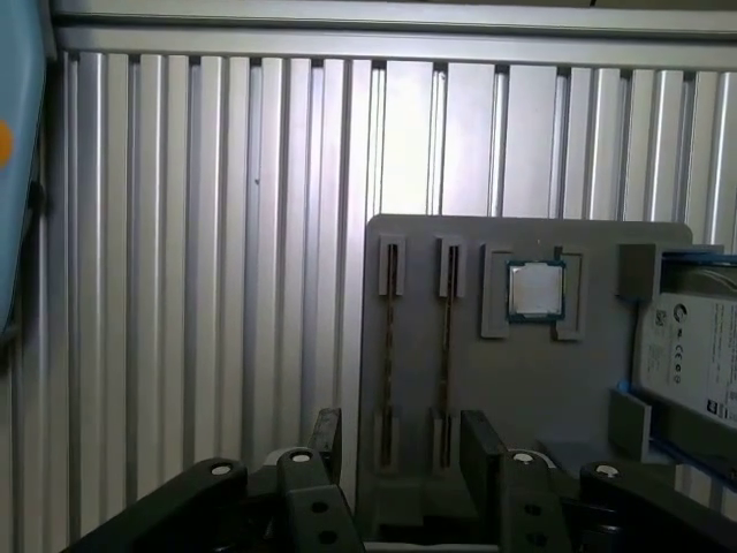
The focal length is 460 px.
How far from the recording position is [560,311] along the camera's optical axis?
27.7 centimetres

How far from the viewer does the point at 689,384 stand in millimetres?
235

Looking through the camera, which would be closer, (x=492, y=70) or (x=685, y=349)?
(x=685, y=349)

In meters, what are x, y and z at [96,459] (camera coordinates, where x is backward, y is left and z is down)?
(-0.307, 0.186, 0.121)

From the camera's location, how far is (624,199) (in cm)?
28.8

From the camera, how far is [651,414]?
0.27m

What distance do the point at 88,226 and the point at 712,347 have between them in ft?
1.21

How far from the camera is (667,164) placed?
286mm

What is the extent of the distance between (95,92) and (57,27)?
5.0 centimetres

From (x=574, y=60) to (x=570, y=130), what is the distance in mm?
44

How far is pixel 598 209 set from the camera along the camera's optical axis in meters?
0.29

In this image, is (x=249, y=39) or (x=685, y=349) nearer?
(x=685, y=349)

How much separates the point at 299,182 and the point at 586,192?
0.602 ft

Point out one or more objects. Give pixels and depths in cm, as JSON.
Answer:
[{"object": "small square processor chip", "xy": [534, 289], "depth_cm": 27.6}, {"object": "silver hard drive", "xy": [690, 357], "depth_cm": 23.4}, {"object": "grey holder", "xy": [541, 402], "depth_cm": 29.2}]

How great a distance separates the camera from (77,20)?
11.51 inches

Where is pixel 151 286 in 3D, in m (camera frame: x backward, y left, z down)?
(-0.299, 0.144, 0.003)

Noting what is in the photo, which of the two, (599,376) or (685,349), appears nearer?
(685,349)

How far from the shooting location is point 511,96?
0.29 metres
